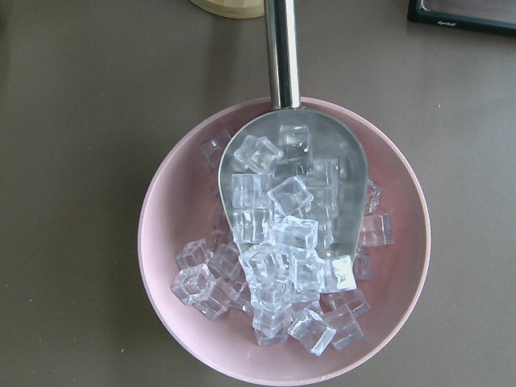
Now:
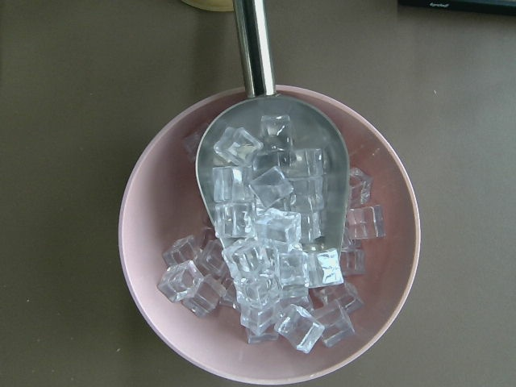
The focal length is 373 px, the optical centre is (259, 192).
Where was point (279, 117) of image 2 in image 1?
[298, 127]
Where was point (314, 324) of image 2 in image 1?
[327, 328]
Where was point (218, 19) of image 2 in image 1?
[232, 26]
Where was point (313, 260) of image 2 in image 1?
[328, 266]
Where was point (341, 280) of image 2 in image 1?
[354, 286]
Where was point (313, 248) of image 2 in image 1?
[328, 255]
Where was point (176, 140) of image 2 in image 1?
[196, 145]
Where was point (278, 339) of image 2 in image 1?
[287, 342]
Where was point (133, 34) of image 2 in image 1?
[147, 36]
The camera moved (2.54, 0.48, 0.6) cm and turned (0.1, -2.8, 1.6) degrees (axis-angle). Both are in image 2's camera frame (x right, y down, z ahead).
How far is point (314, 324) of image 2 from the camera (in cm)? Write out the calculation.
Match in image 1: (327, 328)
Lens distortion: small
With the camera's turn undone = (327, 328) rotated by (-0.1, 2.8, -1.6) degrees = (350, 328)
Parallax in x = 350 - 314 = 36 px
Pixels from centre = 350 - 259 = 91 px
Depth = (focal length * move right - pixels from centre * move ahead) / parallax = (373 * 2.54 - 91 * 0.6) / 36 = (947.42 - 54.6) / 36 = 892.82 / 36 = 24.8 cm
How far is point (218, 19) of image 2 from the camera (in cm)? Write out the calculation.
Match in image 1: (232, 26)
Lens distortion: small
With the camera's turn undone = (232, 26) rotated by (-0.1, 2.8, -1.6) degrees = (246, 28)
Parallax in x = 246 - 218 = 28 px
Pixels from centre = 246 - 259 = -13 px
Depth = (focal length * move right - pixels from centre * move ahead) / parallax = (373 * 2.54 - (-13) * 0.6) / 28 = (947.42 - (-7.8)) / 28 = 955.22 / 28 = 34.1 cm
